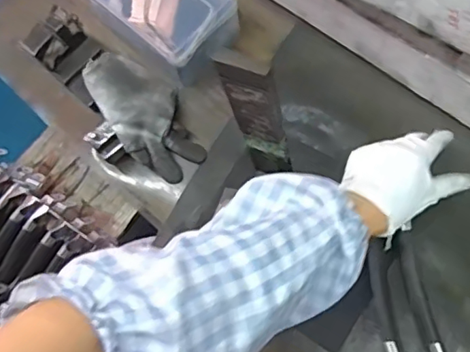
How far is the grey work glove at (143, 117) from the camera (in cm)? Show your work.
Edges: (99, 54), (181, 180)
Actual size: about 17.1 cm
Size in pixels = sqrt((181 - 99)^2 + (180 - 54)^2) = 150 px
Focal length: about 530 px
Distance from the camera = focal length * actual size / size in pixels = 530 * 17.1 / 150 = 60.4 cm
